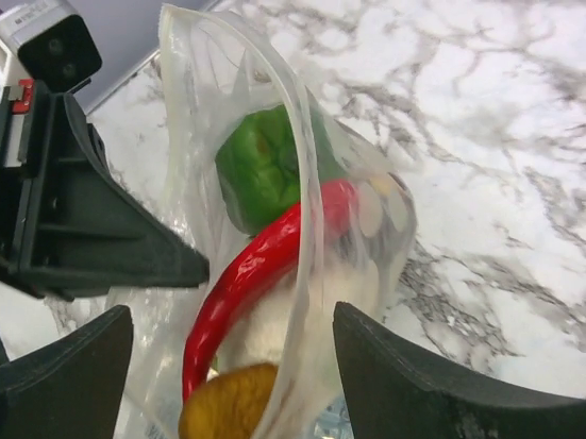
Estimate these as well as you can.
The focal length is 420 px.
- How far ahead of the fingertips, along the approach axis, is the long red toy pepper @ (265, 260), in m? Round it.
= 0.05
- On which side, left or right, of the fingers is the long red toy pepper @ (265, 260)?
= right
